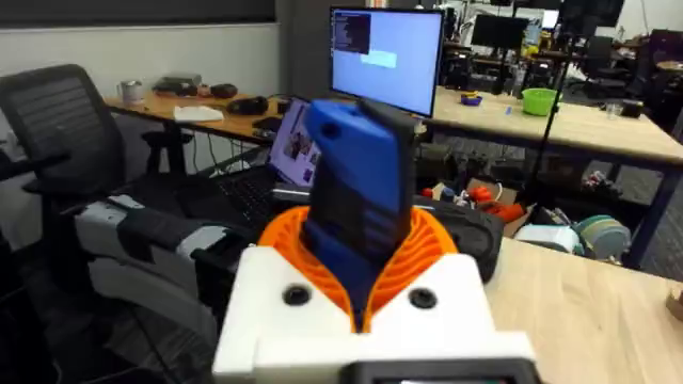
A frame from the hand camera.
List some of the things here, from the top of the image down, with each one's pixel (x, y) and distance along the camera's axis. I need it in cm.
- computer monitor: [550, 19], 511.0 cm
- computer monitor: [492, 31], 478.4 cm
- computer monitor: [387, 56], 148.3 cm
- black mesh office chair: [597, 66], 522.2 cm
- metal mug: [130, 92], 178.2 cm
- green plastic basket: [536, 101], 227.2 cm
- black mesh office chair: [57, 110], 149.4 cm
- computer monitor: [294, 155], 92.9 cm
- cardboard box: [508, 195], 115.5 cm
- laptop: [243, 198], 89.1 cm
- black case: [476, 234], 72.2 cm

